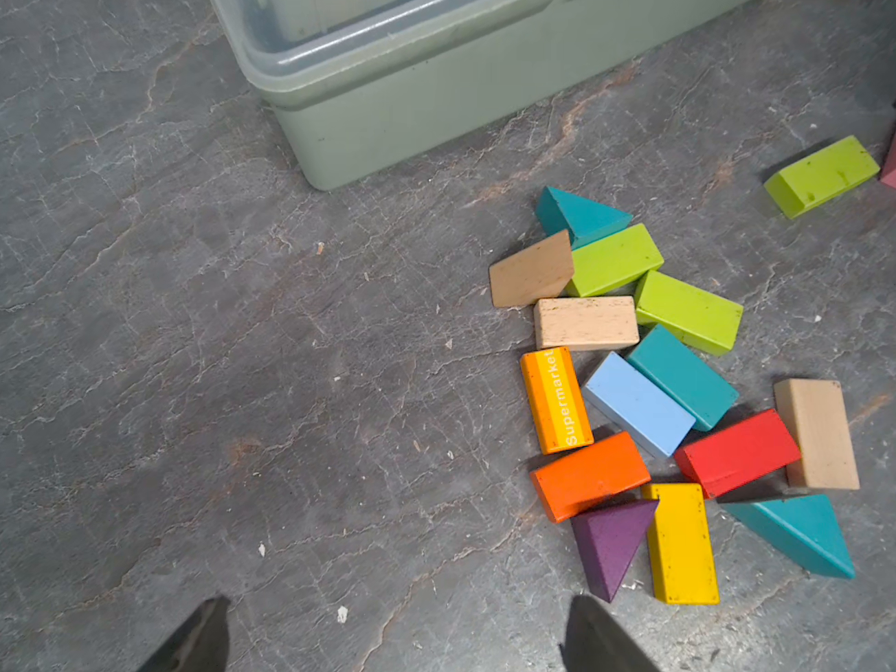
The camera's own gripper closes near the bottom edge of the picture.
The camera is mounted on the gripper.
Relative to the fingertips, is the plain tan block located at x=588, y=323 or the lime green block located at x=702, y=318 nearer? -> The plain tan block
